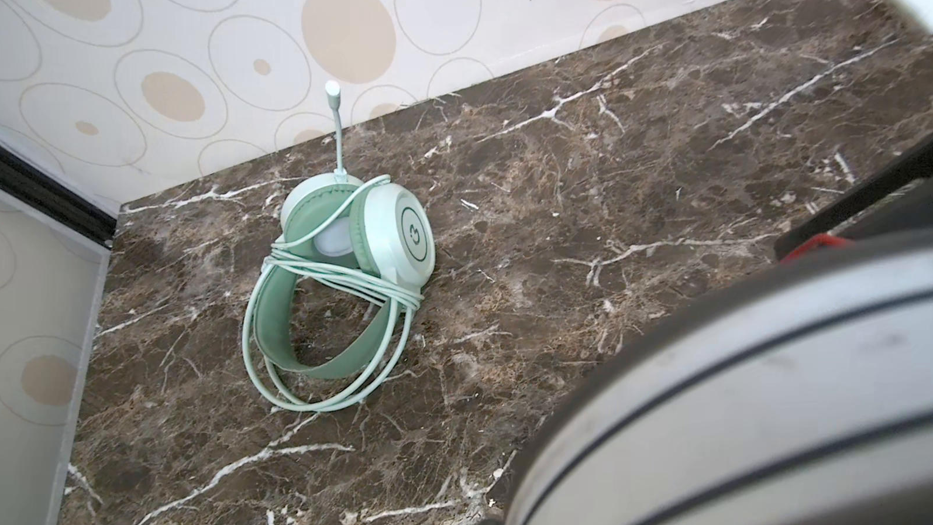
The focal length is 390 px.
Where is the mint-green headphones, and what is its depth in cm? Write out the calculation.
Location: (356, 239)
Endpoints: (281, 235), (422, 286)
Size in pixels = √((422 − 281)² + (286 − 235)²) = 150 px
Real size ≈ 14.3 cm
Distance from the camera = focal length × real size ÷ size in pixels = 390 × 14.3 ÷ 150 = 37.2 cm
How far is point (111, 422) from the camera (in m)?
0.422
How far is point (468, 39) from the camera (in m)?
0.508
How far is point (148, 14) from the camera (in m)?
0.405
